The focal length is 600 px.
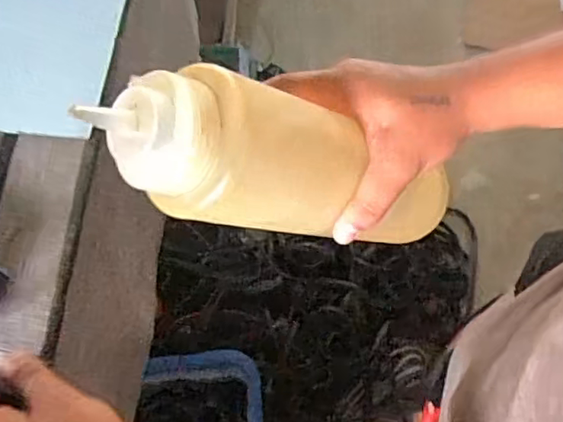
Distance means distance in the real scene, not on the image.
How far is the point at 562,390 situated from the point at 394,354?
1.027 meters

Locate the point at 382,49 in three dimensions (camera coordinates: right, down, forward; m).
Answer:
(0.307, -0.494, 1.811)

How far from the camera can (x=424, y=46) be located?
1.857m

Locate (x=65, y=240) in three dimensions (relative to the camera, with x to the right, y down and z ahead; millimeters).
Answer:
(-170, 23, 485)

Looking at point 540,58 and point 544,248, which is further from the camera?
point 544,248

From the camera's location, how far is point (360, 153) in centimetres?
35.7

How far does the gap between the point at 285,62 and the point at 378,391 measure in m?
0.911

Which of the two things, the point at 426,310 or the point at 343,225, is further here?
the point at 426,310

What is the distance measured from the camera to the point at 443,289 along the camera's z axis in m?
1.348

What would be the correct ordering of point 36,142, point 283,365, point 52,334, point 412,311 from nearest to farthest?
1. point 52,334
2. point 36,142
3. point 283,365
4. point 412,311

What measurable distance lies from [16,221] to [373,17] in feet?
4.965

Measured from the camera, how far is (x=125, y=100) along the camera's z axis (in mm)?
281

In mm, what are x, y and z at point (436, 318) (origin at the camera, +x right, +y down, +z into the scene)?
(342, 238, 1304)

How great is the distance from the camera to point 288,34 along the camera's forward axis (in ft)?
5.475

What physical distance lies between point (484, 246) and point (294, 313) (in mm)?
498

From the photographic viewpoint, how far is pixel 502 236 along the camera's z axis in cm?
140.4

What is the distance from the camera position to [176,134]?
0.285 metres

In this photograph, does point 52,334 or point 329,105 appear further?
point 52,334

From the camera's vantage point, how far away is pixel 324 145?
1.086 ft

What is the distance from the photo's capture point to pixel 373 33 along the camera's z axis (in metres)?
1.809

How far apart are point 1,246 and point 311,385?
808 millimetres

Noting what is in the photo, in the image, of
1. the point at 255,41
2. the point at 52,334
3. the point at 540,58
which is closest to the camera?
the point at 540,58

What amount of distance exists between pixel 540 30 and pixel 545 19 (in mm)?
36
